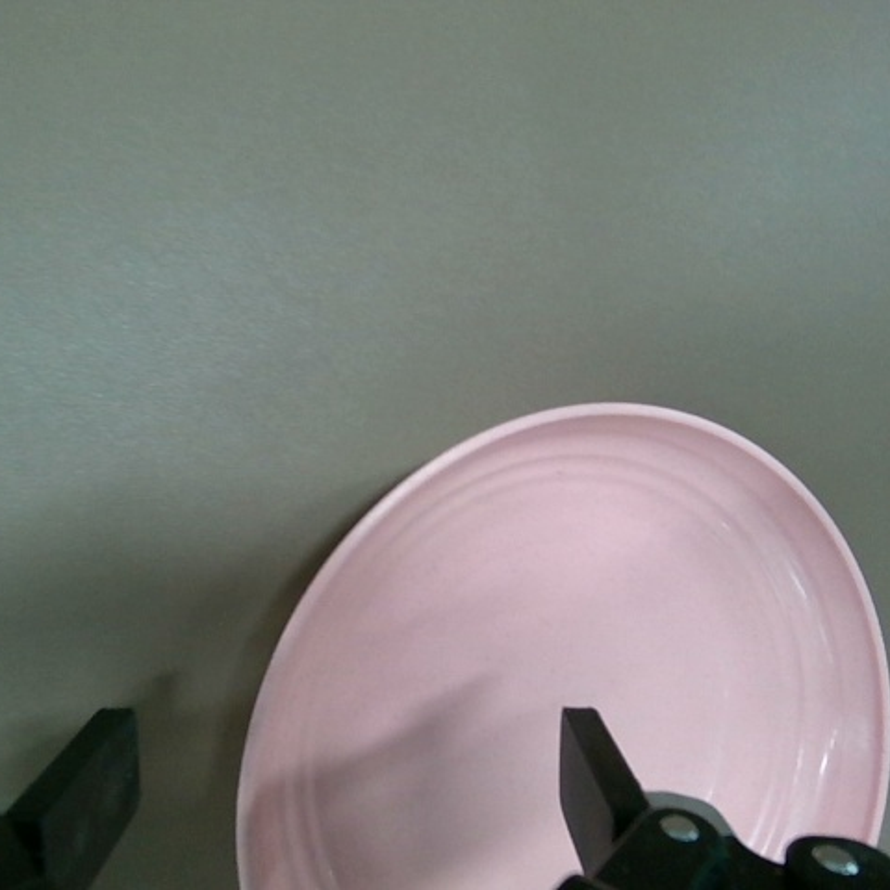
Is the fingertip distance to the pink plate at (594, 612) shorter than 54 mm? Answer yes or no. no
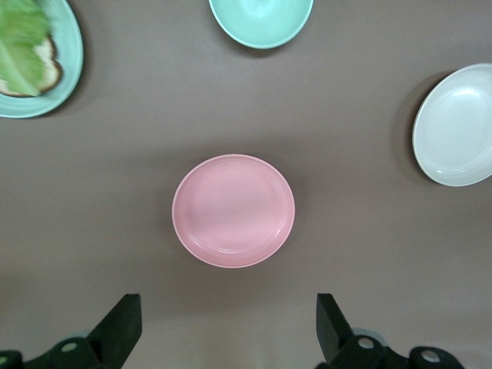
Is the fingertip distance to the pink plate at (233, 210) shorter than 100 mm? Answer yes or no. no
